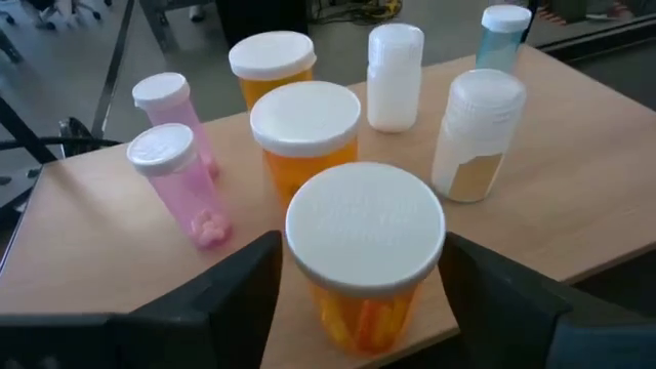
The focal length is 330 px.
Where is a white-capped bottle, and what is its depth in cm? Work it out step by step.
Location: (397, 37)
Opposite edges: (391, 132), (397, 23)
Size in pixels = sqrt((397 - 391)**2 + (132 - 23)**2) = 109 px
True size ~ 6.6 cm
Distance from the camera = focal length * true size / size in pixels = 330 * 6.6 / 109 = 20.0 cm
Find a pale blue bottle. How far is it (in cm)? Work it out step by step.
Location: (506, 18)
Opposite edges: (482, 34), (520, 40)
Size in pixels = sqrt((520 - 482)**2 + (40 - 34)**2) = 38 px
True size ~ 2.3 cm
Distance from the camera = focal length * true size / size in pixels = 330 * 2.3 / 38 = 20.0 cm
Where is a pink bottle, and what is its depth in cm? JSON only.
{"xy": [162, 154], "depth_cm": 12.8}
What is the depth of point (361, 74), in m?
2.059
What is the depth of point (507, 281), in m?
0.071
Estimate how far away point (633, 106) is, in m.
0.228
